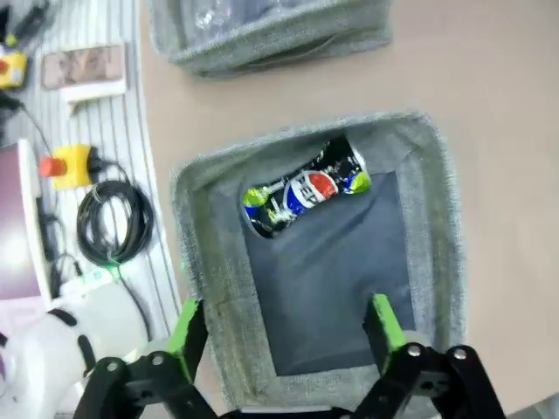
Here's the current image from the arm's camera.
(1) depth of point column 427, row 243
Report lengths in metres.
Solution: Approximately 0.288 m.
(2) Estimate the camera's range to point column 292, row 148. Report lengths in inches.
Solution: Close to 10.8 in.
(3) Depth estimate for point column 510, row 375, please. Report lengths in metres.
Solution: The depth is 0.292 m.
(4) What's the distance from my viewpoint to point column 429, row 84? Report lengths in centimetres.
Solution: 28.2 cm.
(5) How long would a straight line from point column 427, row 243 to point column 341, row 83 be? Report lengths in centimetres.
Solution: My estimate is 18.3 cm.
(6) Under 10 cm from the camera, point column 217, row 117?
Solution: no
